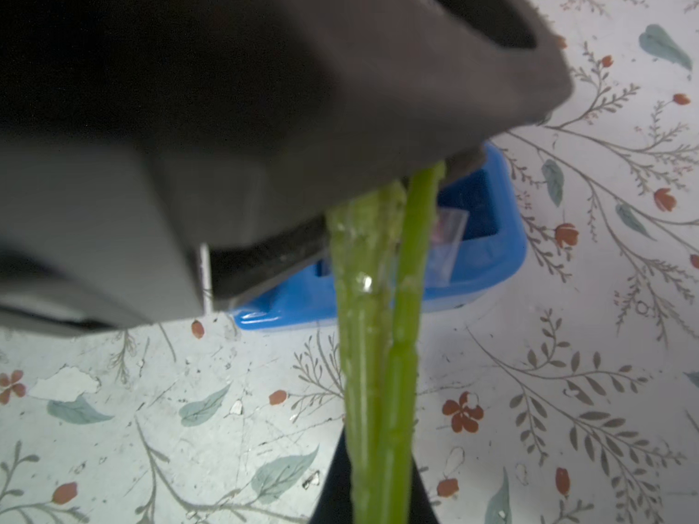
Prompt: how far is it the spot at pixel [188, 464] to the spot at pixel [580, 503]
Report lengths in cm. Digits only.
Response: 17.2

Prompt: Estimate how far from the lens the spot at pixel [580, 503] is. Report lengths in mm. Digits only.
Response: 127

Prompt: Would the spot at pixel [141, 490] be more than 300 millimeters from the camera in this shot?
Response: no

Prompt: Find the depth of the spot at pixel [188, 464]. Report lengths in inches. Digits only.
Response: 5.8

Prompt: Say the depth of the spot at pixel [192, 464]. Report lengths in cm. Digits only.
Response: 14.7

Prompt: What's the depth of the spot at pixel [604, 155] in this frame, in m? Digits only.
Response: 0.149

